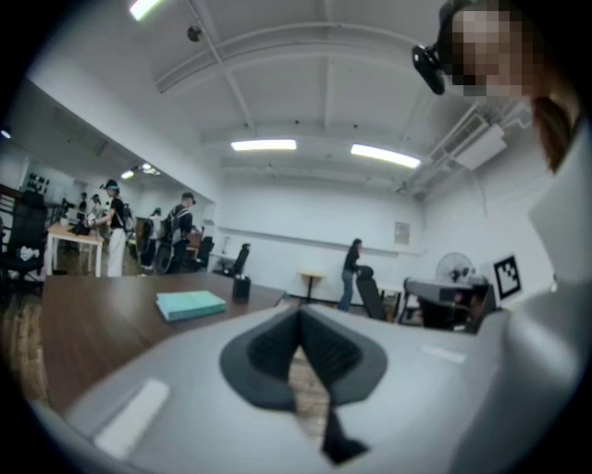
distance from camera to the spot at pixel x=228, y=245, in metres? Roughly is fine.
around 3.64 m
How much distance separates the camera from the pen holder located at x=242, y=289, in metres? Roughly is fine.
around 0.74 m
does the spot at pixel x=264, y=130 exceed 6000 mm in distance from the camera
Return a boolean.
false
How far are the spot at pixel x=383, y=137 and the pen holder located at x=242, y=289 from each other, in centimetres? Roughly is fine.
around 326 cm
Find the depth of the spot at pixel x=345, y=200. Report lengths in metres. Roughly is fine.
around 3.41 m
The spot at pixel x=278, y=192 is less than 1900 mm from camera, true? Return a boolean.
false
